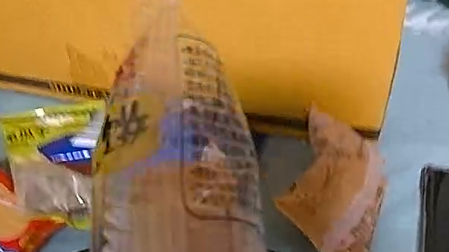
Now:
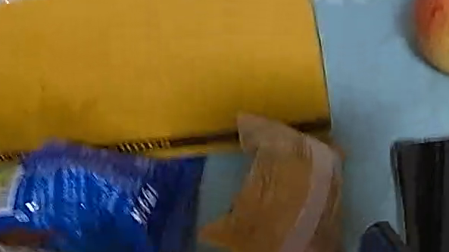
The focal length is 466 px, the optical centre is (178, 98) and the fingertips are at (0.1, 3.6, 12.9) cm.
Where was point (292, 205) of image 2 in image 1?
[347, 196]
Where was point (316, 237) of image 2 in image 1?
[357, 227]
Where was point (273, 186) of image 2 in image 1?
[336, 176]
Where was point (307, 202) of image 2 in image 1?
[358, 196]
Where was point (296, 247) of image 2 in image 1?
[340, 232]
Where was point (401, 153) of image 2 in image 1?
[431, 176]
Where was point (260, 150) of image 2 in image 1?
[328, 144]
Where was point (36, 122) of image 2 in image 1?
[112, 66]
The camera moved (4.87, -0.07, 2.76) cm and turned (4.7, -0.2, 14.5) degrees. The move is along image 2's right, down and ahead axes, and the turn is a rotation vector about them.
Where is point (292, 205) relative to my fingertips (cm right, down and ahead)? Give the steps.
In image 1: (347, 196)
Lens distortion: too large to triangulate
Depth ~ 18.7 cm
Right of the camera ~ 4.8 cm
Down from the camera ~ 4.5 cm
From the fingertips = (right, down, depth) - fingertips = (4.8, 4.5, 18.7) - (0.1, 3.6, 12.9) = (4.7, 0.9, 5.8) cm
If I closed now, would that point be between the fingertips? no
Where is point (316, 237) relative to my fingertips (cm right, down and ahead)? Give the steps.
In image 1: (357, 227)
Lens distortion: too large to triangulate
Depth ~ 18.5 cm
Right of the camera ~ 5.8 cm
Down from the camera ~ 5.9 cm
From the fingertips = (right, down, depth) - fingertips = (5.8, 5.9, 18.5) - (0.1, 3.6, 12.9) = (5.7, 2.3, 5.6) cm
If I closed now, would that point be between the fingertips? no
